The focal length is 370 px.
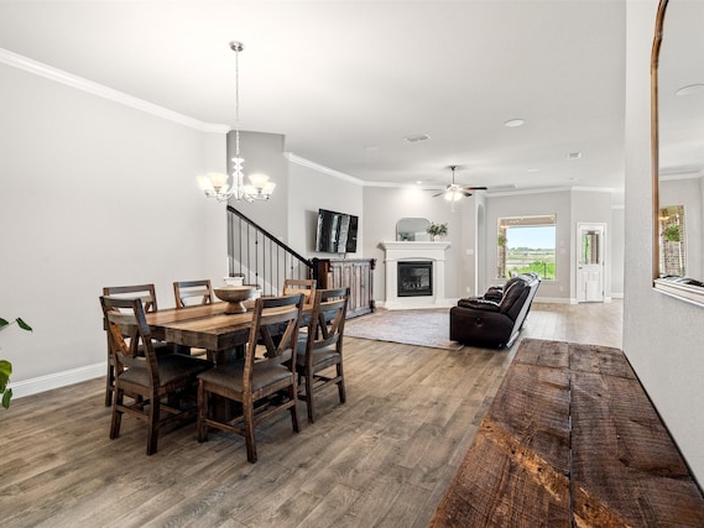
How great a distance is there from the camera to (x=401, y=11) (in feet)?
8.46

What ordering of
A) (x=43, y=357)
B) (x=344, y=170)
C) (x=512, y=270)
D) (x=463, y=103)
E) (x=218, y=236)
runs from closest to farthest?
(x=43, y=357)
(x=463, y=103)
(x=218, y=236)
(x=344, y=170)
(x=512, y=270)

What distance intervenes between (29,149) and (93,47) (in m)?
1.10

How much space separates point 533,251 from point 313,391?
8710mm

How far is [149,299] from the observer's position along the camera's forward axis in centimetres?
330

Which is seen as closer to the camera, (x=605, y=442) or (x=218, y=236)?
(x=605, y=442)

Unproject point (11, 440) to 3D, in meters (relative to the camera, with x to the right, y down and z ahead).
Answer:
(-2.27, 1.18, 2.49)

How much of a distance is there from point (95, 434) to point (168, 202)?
2.70 metres

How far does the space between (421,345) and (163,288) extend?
3305 mm

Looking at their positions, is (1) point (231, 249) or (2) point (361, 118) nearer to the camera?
(2) point (361, 118)

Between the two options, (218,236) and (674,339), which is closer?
(674,339)

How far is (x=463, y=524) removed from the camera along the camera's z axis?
748 millimetres

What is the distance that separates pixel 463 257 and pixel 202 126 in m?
6.71

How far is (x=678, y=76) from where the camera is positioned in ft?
3.17

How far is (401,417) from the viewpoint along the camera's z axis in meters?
2.84

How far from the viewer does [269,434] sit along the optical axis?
258 centimetres

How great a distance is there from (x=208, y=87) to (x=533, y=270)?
29.0 feet

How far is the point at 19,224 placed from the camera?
10.7 feet

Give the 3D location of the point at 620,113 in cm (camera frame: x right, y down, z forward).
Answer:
(318, -179, 441)

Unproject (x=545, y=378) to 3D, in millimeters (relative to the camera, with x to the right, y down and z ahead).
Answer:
(824, 491, 1591)

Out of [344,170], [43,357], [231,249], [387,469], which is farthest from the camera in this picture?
[344,170]

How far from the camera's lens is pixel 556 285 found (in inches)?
375

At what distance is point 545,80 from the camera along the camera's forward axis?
3618mm
